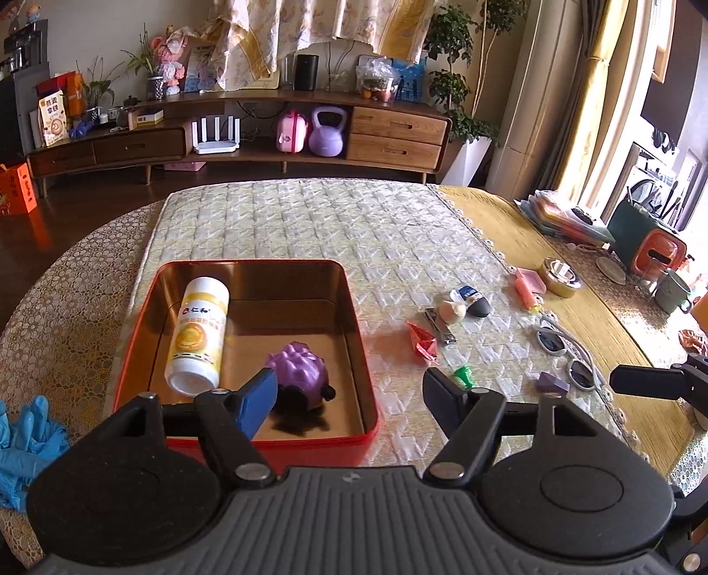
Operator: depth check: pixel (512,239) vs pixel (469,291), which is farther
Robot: pixel (512,239)
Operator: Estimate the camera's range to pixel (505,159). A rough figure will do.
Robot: 66 in
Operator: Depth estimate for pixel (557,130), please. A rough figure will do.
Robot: 56 in
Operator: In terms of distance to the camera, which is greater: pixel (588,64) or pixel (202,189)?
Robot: pixel (588,64)
